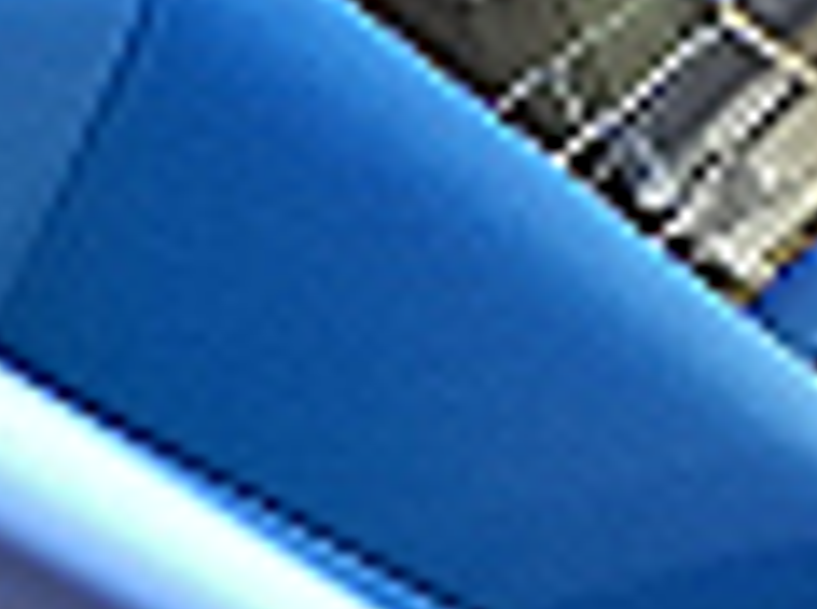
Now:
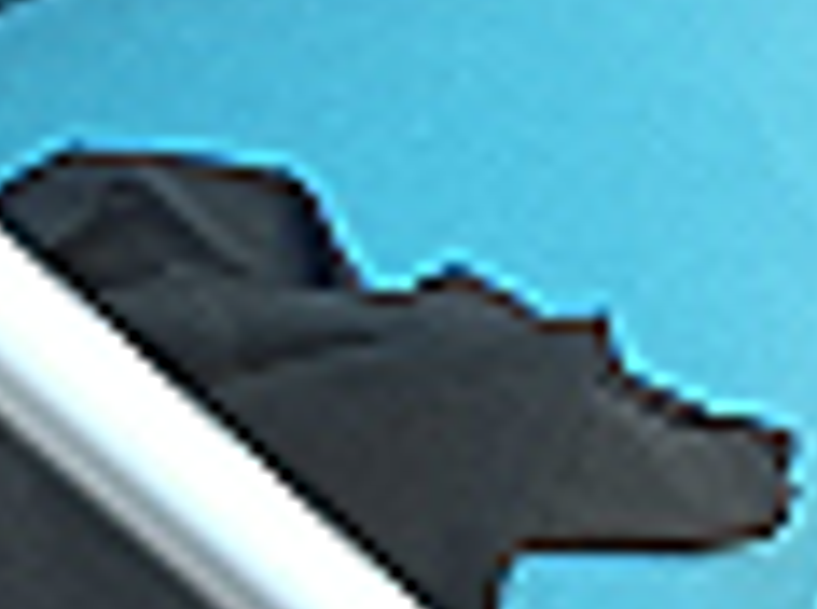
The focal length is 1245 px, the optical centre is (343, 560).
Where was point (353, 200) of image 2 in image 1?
out of view
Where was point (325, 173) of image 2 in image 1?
out of view
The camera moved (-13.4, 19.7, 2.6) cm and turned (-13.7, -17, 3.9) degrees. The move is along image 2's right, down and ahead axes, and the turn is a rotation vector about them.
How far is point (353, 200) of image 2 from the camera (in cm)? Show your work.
Match in image 1: out of view, so can't triangulate
Depth by eye: about 58.6 cm
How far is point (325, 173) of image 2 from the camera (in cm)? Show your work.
Match in image 1: out of view, so can't triangulate
Depth by eye: about 59.0 cm
